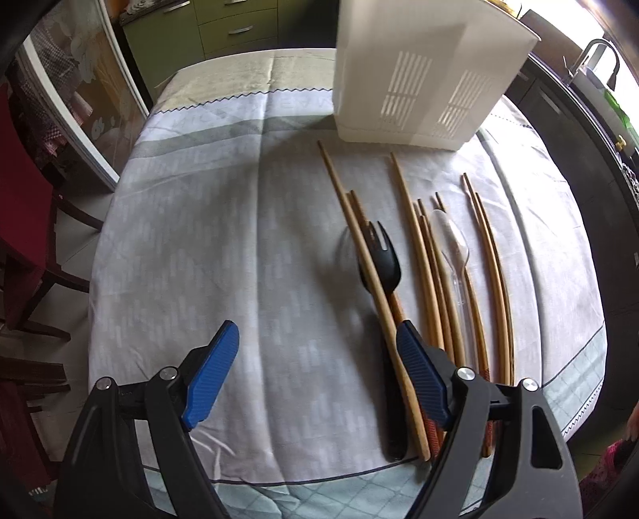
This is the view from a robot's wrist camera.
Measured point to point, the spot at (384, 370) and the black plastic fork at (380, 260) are 7.1 centimetres apart.
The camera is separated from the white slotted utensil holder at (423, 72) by 12.0 centimetres.
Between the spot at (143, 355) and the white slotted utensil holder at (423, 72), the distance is 27.6 centimetres.
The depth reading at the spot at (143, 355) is 13.1 centimetres.
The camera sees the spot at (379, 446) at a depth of 12.2 centimetres.
